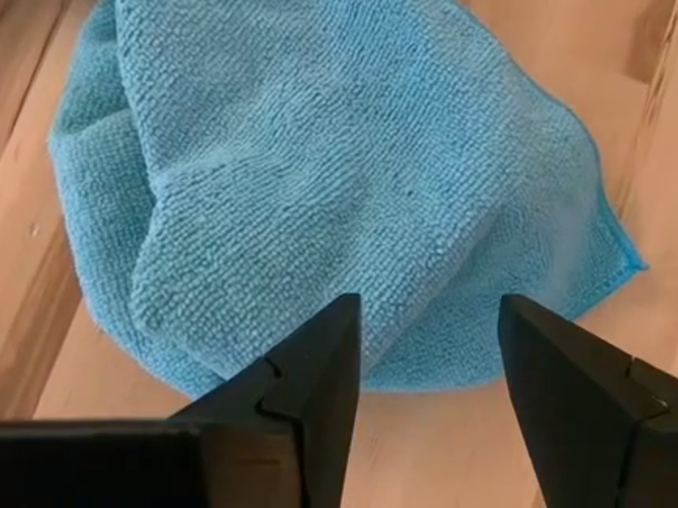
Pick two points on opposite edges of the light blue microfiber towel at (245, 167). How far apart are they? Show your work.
Physical size ≈ 18.2 cm
Opposite edges: (56, 171), (597, 160)
Apparent size = sqrt((597 - 56)^2 + (171 - 160)^2) = 541 px
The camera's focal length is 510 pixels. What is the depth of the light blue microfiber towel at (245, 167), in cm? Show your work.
Distance from the camera = focal length * physical size / apparent size = 510 * 18.2 / 541 = 17.2 cm
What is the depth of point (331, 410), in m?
0.074
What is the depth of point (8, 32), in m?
0.177
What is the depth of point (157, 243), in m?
0.148
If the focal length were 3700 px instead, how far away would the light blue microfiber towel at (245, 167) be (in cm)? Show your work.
Distance from the camera = focal length * physical size / apparent size = 3700 * 18.2 / 541 = 124.5 cm
